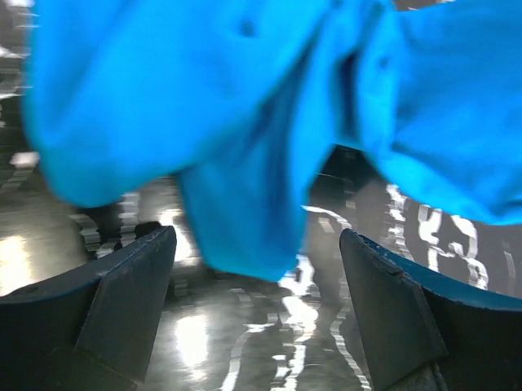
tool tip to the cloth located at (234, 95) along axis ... 0.03 meters
